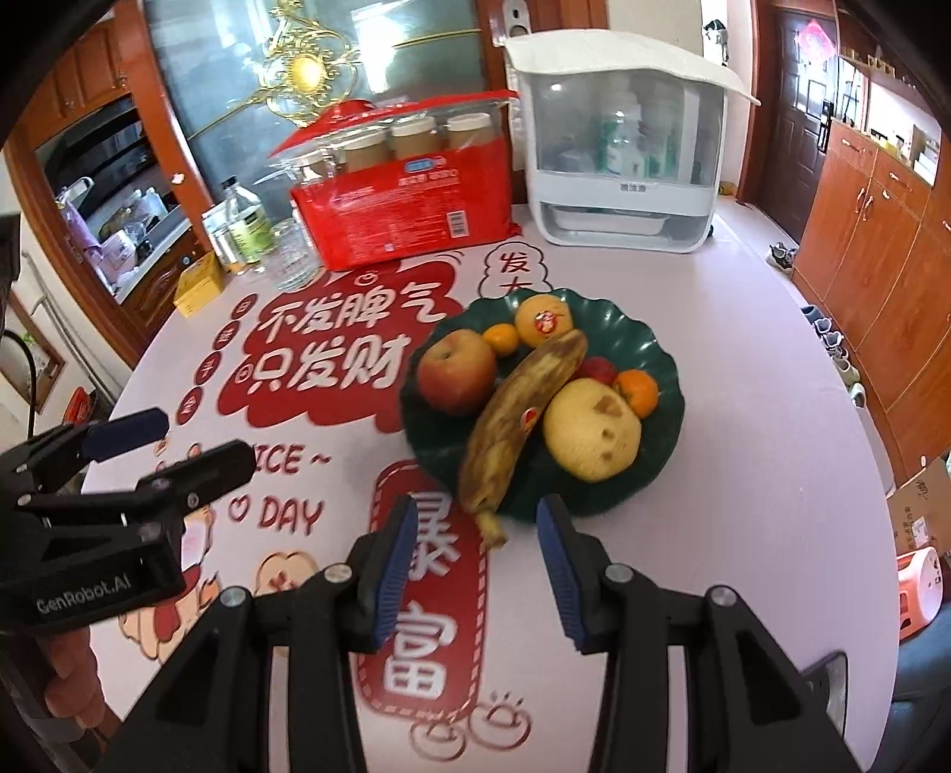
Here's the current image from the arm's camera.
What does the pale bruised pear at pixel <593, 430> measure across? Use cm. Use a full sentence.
The real-world width of the pale bruised pear at pixel <593, 430> is close to 7.0 centimetres.
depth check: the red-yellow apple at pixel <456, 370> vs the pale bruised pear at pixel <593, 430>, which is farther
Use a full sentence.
Of the pair the red-yellow apple at pixel <456, 370> and the pale bruised pear at pixel <593, 430>, the one farther out is the red-yellow apple.
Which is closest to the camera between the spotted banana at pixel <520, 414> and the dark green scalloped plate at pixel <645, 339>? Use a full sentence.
From the camera's viewpoint, the closer of the spotted banana at pixel <520, 414> and the dark green scalloped plate at pixel <645, 339> is the spotted banana.
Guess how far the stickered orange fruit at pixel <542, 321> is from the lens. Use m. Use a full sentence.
The z-distance from the camera to the stickered orange fruit at pixel <542, 321> is 0.304 metres.
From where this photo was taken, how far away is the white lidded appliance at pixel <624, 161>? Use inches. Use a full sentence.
The estimated depth of the white lidded appliance at pixel <624, 161> from the camera is 13.0 inches.
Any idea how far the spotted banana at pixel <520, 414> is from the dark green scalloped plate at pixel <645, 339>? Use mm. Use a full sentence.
Going straight from the spotted banana at pixel <520, 414> to the dark green scalloped plate at pixel <645, 339> covers 159 millimetres.
